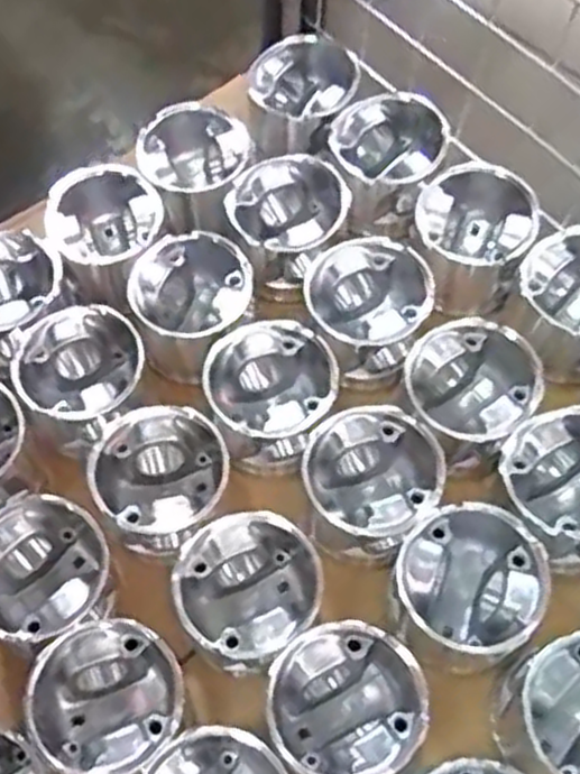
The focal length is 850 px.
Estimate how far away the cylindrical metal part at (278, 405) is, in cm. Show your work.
Edges: (274, 319), (274, 473)
Real size: about 11.6 cm
Size in pixels = 473 - 319 = 154 px
Depth = focal length * real size / size in pixels = 850 * 11.6 / 154 = 64.0 cm
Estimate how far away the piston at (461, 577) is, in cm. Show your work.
Edges: (470, 502), (470, 673)
Real size: about 11.5 cm
Size in pixels = 673 - 502 = 171 px
Depth = focal length * real size / size in pixels = 850 * 11.5 / 171 = 57.2 cm
